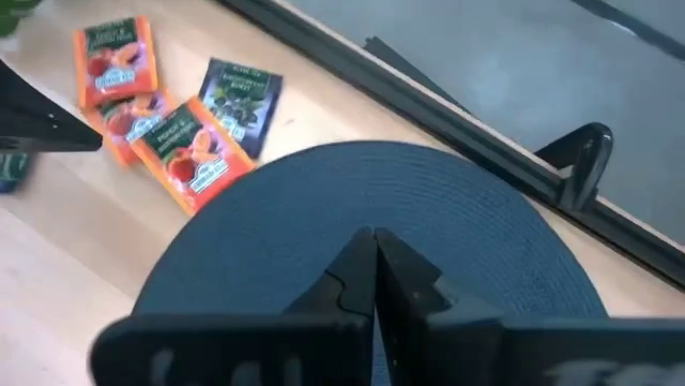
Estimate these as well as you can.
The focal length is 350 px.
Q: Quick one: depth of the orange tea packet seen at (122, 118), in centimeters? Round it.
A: Roughly 28 cm.
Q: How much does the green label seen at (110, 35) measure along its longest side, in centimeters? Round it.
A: close to 4 cm
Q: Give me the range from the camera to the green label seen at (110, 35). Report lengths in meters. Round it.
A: Looks like 0.29 m.
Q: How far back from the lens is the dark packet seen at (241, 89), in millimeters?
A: Maybe 292 mm.
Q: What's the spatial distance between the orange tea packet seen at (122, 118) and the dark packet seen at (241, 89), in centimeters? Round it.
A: I get 10 cm.
